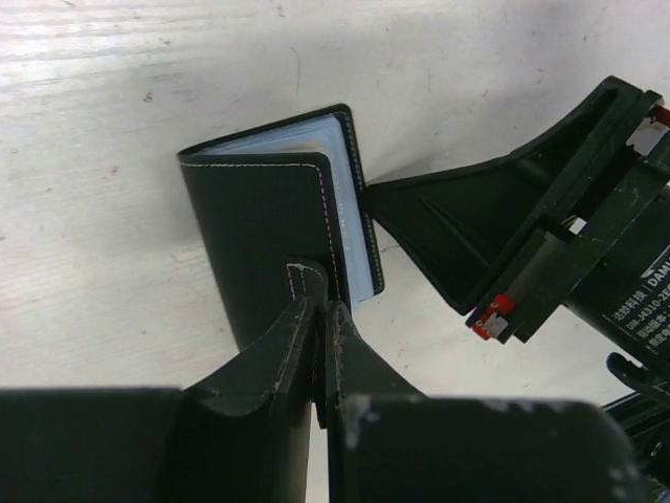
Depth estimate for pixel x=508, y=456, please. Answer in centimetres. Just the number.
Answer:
3.0
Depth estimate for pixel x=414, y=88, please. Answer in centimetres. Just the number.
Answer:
22.7
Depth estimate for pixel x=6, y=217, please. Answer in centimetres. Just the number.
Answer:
18.2
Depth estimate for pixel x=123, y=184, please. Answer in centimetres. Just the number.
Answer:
19.4
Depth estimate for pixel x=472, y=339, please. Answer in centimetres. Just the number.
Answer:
29.8
